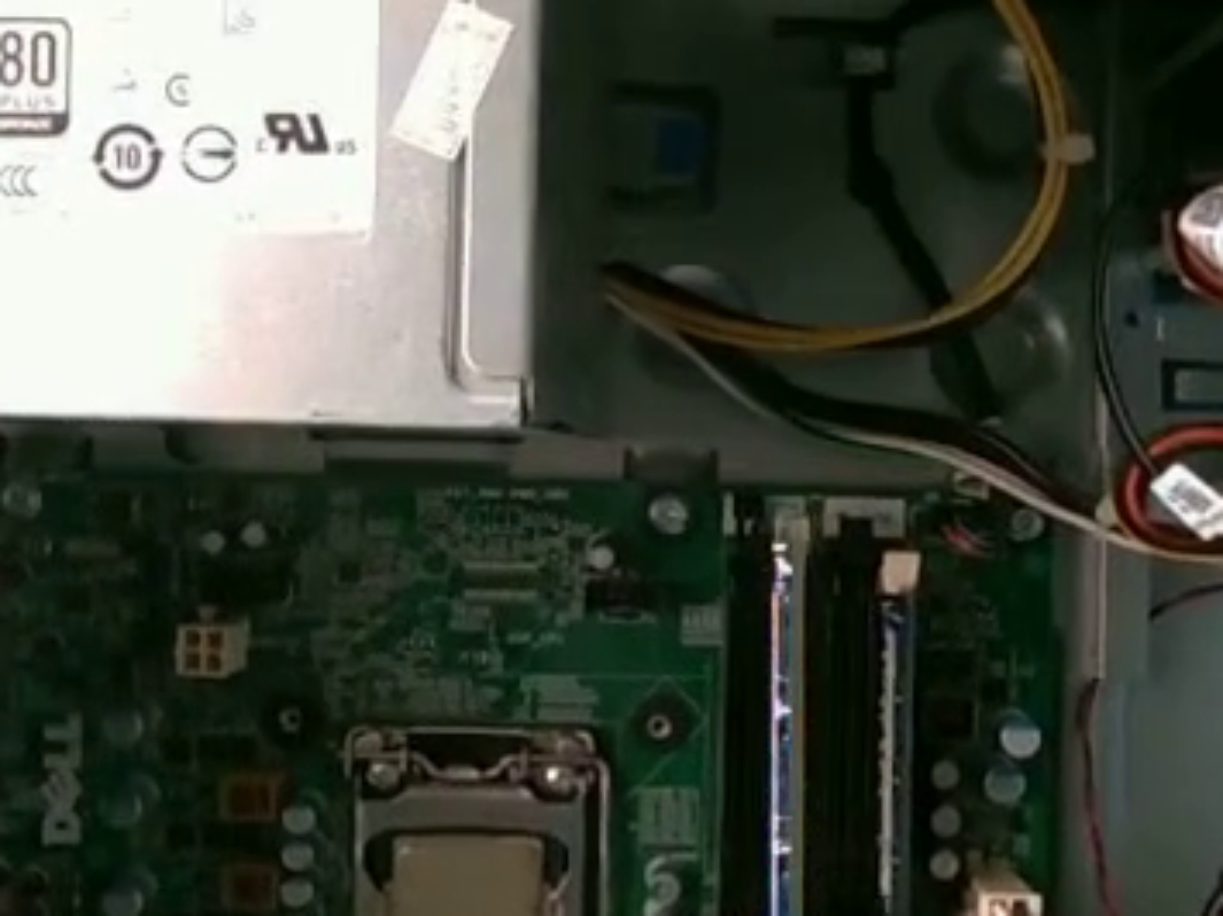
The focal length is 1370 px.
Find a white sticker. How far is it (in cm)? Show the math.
Pixel: (470, 43)
Edge pixels: (421, 150), (483, 12)
Apparent span = sqrt((483 - 421)^2 + (150 - 12)^2) = 151 px
Real span: about 1.5 cm
Distance from the camera = focal length * real span / apparent span = 1370 * 1.5 / 151 = 13.6 cm
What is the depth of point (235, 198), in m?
0.137
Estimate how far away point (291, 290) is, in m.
0.137
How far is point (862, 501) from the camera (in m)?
0.280
